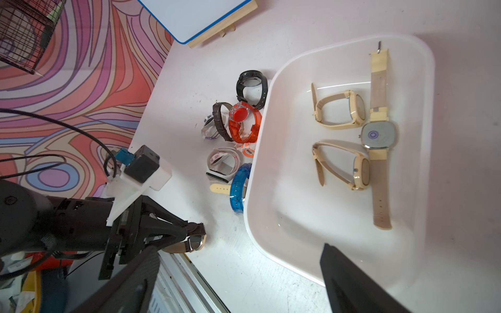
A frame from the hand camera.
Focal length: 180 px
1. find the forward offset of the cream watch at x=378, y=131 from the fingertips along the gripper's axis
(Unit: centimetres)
14.4
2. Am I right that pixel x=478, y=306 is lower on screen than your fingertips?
yes
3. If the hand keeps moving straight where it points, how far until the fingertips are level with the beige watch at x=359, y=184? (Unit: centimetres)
10.4
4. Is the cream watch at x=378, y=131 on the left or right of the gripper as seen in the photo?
right
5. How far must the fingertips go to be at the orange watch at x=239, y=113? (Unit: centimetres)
26.1
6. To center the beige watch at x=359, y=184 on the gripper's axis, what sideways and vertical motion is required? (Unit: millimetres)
132 right; 28 down
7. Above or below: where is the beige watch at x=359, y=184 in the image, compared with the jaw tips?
above
